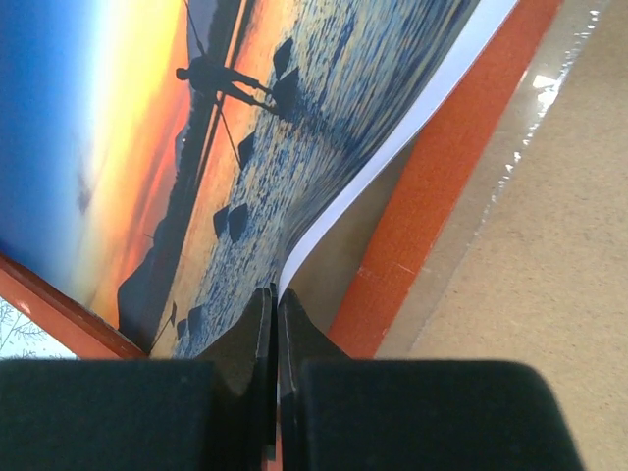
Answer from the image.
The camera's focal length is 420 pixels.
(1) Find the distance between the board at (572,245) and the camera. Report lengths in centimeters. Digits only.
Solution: 15.1
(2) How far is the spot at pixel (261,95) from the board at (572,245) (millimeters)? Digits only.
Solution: 131
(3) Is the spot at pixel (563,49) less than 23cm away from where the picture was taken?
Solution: yes
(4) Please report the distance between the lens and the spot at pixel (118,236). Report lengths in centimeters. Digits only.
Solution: 22.9
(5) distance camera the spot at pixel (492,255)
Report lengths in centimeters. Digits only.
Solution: 16.1
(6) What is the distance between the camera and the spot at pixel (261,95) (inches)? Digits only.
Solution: 7.0
